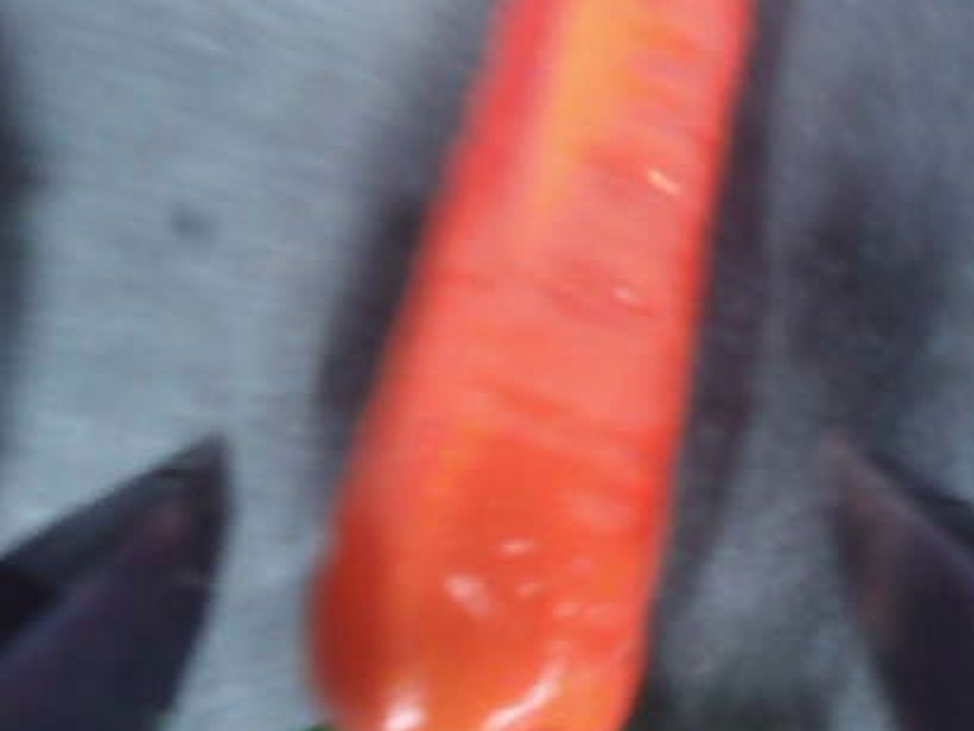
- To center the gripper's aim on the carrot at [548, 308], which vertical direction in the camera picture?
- up
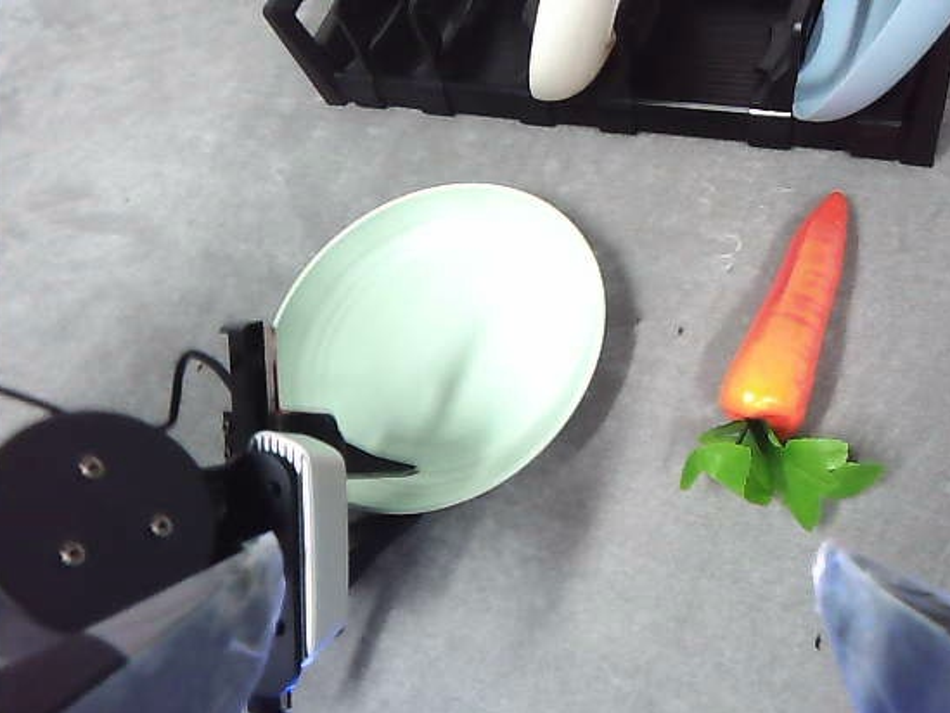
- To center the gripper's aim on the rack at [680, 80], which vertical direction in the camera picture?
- up
